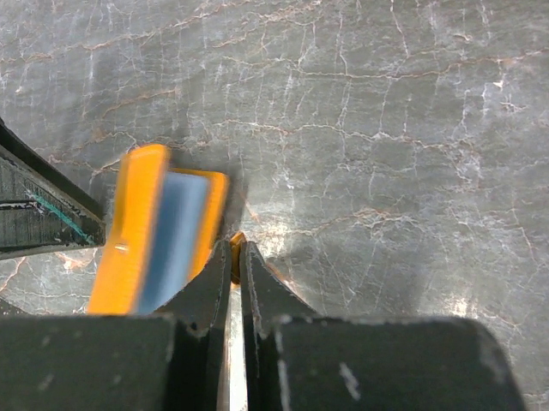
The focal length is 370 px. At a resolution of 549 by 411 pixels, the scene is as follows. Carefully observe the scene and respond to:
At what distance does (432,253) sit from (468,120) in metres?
0.063

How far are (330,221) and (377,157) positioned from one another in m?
0.039

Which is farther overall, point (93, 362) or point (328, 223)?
point (328, 223)

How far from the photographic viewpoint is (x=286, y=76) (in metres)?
0.210

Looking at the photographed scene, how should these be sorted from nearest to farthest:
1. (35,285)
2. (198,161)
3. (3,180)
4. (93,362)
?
1. (93,362)
2. (3,180)
3. (198,161)
4. (35,285)

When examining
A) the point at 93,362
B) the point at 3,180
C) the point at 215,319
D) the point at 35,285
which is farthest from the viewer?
the point at 35,285

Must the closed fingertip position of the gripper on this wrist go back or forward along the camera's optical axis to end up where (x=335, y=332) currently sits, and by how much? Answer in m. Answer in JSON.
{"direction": "back", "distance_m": 0.115}

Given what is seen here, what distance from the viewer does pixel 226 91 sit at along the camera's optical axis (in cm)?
22.1

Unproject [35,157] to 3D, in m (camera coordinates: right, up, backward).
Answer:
(-0.145, 0.029, -0.211)

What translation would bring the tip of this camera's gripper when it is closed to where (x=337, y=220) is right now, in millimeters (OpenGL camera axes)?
(46, 10, -40)

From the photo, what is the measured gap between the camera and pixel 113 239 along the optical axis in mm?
186

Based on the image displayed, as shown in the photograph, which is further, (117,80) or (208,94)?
(117,80)

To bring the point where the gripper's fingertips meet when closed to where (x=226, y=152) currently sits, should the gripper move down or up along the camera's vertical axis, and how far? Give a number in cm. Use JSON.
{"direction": "up", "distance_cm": 4.8}

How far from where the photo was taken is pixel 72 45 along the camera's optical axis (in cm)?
27.4

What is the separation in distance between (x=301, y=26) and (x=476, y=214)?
0.135m

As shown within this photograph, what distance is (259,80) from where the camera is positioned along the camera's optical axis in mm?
215

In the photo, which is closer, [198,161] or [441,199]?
[441,199]

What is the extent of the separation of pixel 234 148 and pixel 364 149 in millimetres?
72

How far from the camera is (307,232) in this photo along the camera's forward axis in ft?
0.630

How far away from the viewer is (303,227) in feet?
0.634

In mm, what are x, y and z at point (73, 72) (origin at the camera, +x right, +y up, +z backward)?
(-154, 102, -269)

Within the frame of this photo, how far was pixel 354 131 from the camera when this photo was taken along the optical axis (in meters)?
0.193

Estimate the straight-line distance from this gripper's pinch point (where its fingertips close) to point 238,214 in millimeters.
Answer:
59

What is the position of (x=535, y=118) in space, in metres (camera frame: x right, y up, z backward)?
(0.112, 0.037, -0.169)

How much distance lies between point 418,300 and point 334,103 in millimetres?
105

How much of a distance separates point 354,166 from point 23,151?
7.46 inches

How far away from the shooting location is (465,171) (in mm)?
174
